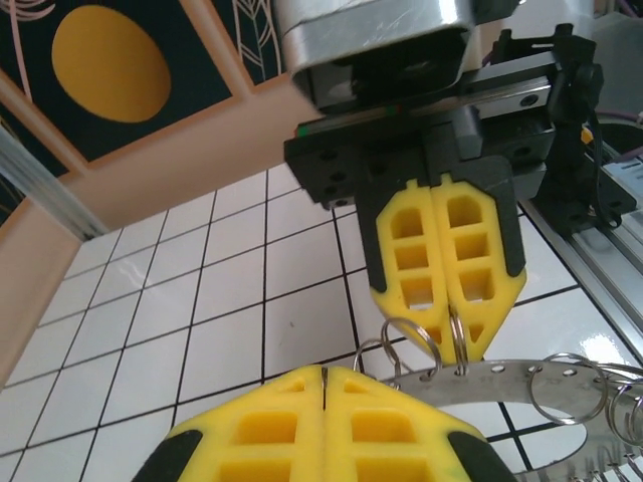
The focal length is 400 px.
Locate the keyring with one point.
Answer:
(461, 346)

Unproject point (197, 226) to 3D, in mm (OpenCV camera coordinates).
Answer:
(-197, -27, 639)

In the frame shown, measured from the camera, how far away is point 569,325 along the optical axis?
315mm

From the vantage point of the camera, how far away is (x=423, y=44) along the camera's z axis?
9.1 centimetres

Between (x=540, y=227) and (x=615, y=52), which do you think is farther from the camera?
(x=615, y=52)

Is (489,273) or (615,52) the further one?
(615,52)

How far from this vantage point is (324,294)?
0.436 metres

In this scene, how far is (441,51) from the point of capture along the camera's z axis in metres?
0.096

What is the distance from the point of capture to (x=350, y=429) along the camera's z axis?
0.216 feet

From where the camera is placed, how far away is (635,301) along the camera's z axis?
0.309 m

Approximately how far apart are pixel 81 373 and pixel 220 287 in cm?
20.5

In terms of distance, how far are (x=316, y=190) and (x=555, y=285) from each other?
0.276 m

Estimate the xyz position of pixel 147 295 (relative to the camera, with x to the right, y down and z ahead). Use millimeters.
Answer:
(-244, 74, 560)

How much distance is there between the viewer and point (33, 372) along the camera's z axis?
21.23 inches

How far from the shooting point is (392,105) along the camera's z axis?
14.4 cm

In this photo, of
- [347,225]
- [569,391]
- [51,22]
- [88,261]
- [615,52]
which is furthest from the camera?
[88,261]

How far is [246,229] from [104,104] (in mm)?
349

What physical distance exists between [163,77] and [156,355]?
1.469ft
